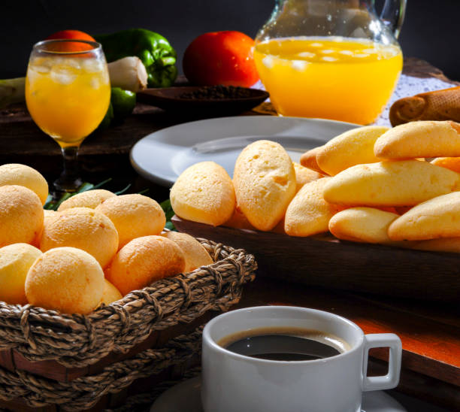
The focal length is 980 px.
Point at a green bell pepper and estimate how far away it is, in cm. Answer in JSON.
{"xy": [145, 52], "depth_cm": 123.2}
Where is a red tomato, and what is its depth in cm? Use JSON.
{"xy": [221, 59], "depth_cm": 121.4}
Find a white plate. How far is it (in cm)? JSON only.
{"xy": [225, 143], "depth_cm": 91.8}
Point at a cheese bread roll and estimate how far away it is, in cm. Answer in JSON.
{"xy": [264, 183], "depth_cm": 66.8}
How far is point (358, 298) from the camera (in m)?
0.66
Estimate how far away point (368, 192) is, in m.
0.64
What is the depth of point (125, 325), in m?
0.57
